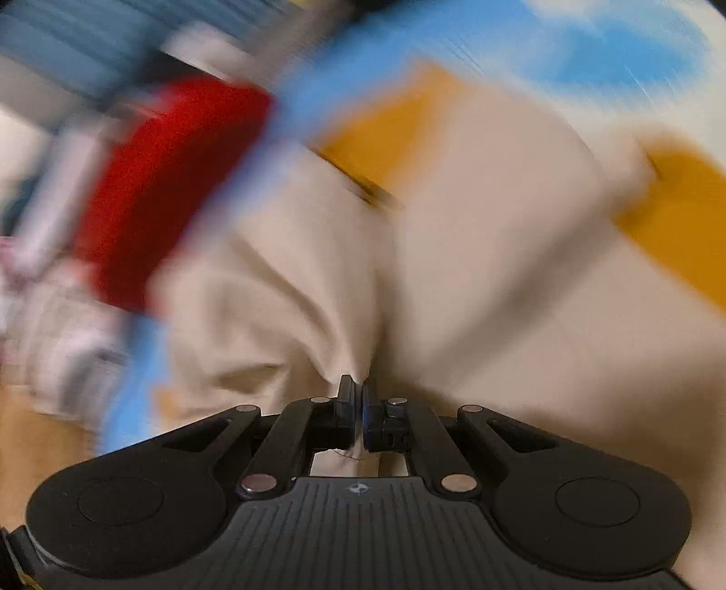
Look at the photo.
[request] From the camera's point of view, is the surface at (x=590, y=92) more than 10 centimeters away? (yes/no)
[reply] yes
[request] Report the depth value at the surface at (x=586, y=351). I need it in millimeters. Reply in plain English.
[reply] From the viewpoint of this photo, the surface at (x=586, y=351) is 136 millimeters away.
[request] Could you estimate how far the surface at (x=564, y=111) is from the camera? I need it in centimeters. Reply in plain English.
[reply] The distance from the camera to the surface at (x=564, y=111) is 18.8 centimeters.
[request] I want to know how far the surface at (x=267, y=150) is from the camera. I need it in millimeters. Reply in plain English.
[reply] Looking through the camera, the surface at (x=267, y=150) is about 551 millimeters away.
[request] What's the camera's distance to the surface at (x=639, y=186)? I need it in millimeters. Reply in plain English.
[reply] The distance from the camera to the surface at (x=639, y=186) is 136 millimeters.
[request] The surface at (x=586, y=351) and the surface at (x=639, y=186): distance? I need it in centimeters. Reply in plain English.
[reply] In the real scene, the surface at (x=586, y=351) and the surface at (x=639, y=186) are separated by 10.2 centimeters, point to point.
